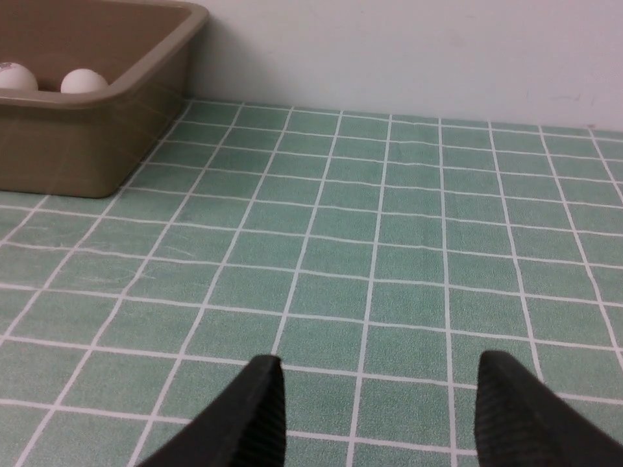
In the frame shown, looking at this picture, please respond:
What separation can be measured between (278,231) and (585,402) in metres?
0.226

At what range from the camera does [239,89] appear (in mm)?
601

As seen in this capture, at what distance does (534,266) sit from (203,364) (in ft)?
0.736

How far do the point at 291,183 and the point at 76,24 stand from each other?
26.6 centimetres

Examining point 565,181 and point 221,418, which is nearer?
point 221,418

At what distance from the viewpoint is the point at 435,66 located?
1.823 ft

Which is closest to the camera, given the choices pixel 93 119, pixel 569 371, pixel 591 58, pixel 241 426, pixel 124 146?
pixel 241 426

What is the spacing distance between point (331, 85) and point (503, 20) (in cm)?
17.0

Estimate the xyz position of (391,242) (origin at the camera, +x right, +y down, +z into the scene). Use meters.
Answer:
(0.056, 0.007, 0.409)

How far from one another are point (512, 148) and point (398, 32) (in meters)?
0.150

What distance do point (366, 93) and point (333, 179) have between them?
0.143 metres

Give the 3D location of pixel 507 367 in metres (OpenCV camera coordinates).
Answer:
(0.035, 0.024, 0.102)

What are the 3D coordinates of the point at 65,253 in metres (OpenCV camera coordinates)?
(-0.159, 0.013, 0.399)

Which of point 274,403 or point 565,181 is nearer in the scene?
point 274,403

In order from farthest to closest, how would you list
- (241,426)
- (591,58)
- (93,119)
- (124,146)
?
(591,58), (124,146), (93,119), (241,426)

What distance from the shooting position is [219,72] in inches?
23.39

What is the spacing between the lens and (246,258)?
394mm

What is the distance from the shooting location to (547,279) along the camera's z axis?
14.79 inches

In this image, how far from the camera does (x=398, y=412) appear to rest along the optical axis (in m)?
0.291

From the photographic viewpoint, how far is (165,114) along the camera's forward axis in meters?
0.529

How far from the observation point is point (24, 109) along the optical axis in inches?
15.37

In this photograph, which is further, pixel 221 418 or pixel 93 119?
pixel 93 119

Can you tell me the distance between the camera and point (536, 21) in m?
0.518
